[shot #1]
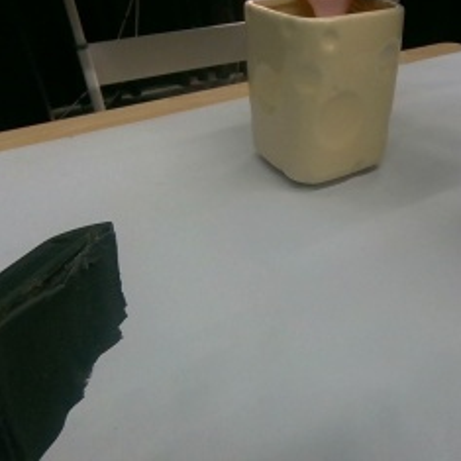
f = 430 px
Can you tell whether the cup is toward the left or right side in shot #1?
right

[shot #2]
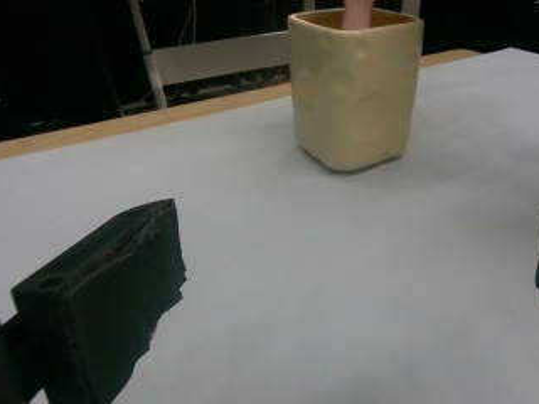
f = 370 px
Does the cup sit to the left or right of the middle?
right

